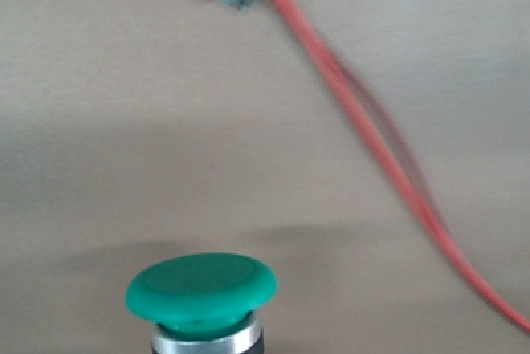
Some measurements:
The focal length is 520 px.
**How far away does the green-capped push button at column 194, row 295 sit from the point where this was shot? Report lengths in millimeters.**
125 mm

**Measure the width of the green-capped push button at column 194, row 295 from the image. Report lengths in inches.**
1.4 in

